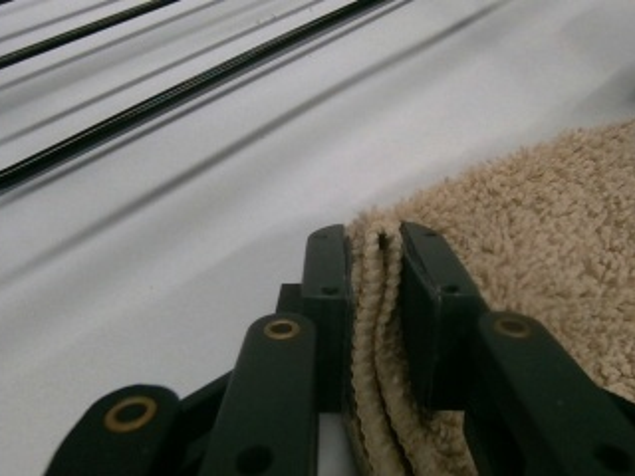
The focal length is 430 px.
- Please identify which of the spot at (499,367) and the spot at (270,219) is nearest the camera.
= spot at (499,367)
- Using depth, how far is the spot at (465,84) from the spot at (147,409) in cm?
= 14.2
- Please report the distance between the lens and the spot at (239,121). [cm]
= 13.1
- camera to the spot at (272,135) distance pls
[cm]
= 13.0
